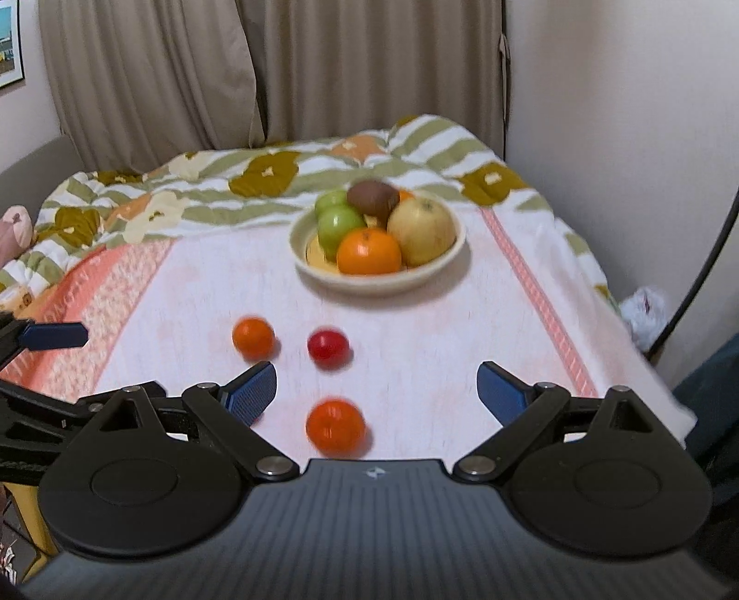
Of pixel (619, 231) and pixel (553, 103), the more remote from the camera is pixel (553, 103).
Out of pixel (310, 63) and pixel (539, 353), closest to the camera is pixel (539, 353).
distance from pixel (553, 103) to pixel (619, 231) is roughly 50 centimeters
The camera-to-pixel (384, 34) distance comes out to 111 centimeters.
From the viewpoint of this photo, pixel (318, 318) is 32 centimeters away.
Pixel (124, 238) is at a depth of 85 centimeters.
